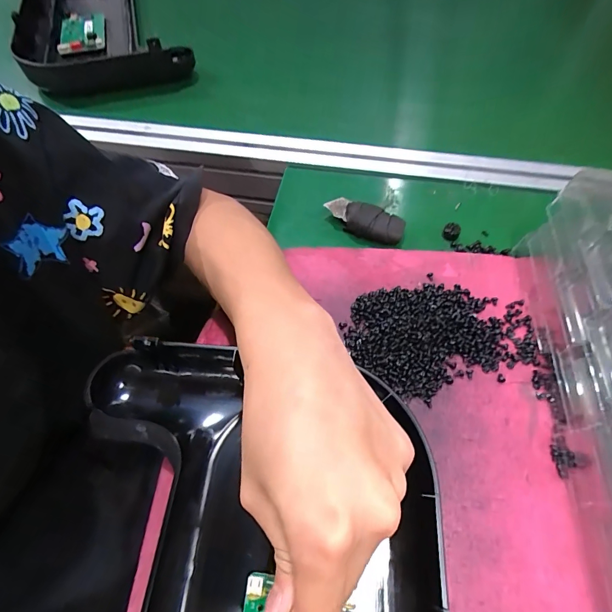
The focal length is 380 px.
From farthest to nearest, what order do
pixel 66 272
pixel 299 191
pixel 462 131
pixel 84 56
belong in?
pixel 462 131 > pixel 84 56 > pixel 299 191 > pixel 66 272

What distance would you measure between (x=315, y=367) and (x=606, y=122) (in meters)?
1.283

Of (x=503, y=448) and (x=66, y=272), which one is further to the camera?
(x=66, y=272)

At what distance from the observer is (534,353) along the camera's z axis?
272 mm

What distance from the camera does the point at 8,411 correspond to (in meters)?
0.248

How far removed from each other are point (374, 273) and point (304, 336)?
14.4 cm

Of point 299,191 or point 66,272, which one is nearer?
point 66,272

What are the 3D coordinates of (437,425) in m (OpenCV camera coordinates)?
(0.087, 0.079, 0.249)

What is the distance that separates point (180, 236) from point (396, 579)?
27.3 centimetres

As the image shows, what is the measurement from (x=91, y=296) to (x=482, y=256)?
319 mm

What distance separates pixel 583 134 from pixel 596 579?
4.103ft

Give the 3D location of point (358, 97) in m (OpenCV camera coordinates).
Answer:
(0.098, -0.391, 0.710)

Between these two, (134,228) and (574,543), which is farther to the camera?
(134,228)

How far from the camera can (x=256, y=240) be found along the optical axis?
271mm

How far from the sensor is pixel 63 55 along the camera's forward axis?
1.725 feet

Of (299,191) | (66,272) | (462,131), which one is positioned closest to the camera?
(66,272)

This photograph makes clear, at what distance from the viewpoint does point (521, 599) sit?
202 millimetres

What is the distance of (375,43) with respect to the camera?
490 mm

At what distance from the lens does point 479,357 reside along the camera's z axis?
0.269 metres

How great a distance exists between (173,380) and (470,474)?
0.653 ft

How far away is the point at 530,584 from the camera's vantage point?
20.5 cm

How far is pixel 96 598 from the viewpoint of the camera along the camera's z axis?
32.2 centimetres

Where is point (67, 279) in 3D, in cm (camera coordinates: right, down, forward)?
(-17.4, -1.9, 27.6)
